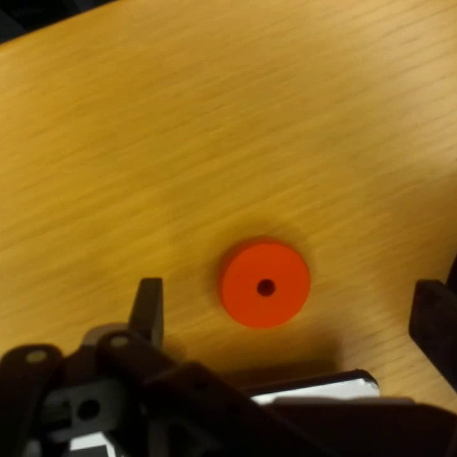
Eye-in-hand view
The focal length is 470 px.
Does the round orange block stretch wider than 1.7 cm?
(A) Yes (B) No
(A) Yes
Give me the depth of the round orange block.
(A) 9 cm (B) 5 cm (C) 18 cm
(C) 18 cm
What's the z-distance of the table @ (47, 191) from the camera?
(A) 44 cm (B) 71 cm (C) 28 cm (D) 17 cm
(D) 17 cm
